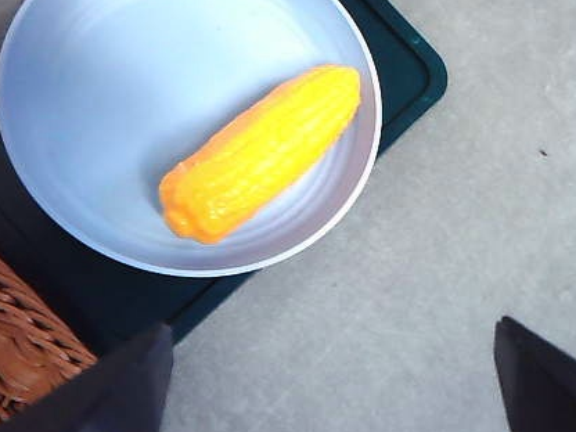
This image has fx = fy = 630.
Input: At what distance from the camera does the plate at pixel <159, 33> appear?
Output: 38.0 cm
Input: Report the point-to-point distance between the corn at pixel <261, 151> and the plate at pixel <159, 33>.
Output: 10.6 cm
Input: Along the viewing direction, how far away is the corn at pixel <261, 151>?
Output: 33.7 cm
Input: What depth does the camera see point <58, 11> at?
Output: 35.6 cm
